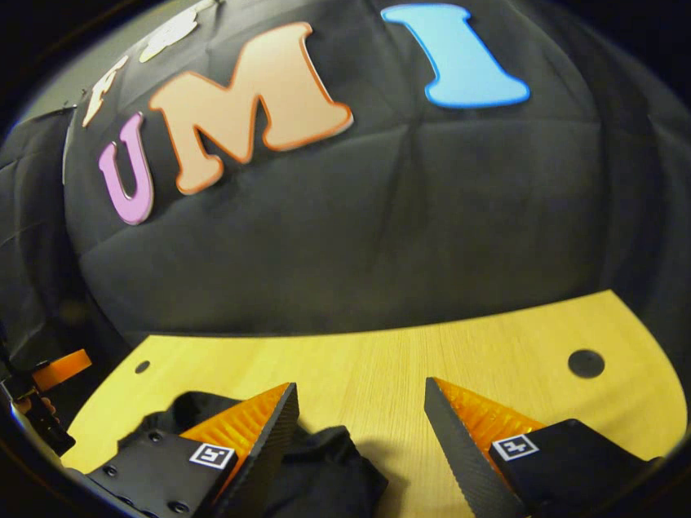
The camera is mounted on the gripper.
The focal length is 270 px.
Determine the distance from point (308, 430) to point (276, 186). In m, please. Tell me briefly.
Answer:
From point (308, 430) to point (276, 186) it is 0.398 m.
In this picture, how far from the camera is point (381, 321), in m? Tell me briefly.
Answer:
The distance between the lens and point (381, 321) is 0.478 m.
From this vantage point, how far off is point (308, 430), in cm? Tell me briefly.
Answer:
Seen from the camera, point (308, 430) lies at a depth of 24.2 cm.
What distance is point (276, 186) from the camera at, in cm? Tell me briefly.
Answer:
Point (276, 186) is at a depth of 41.5 cm.
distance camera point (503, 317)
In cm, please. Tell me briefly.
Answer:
From where the picture was taken, point (503, 317) is about 31.5 cm away.
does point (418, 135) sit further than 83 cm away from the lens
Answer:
No
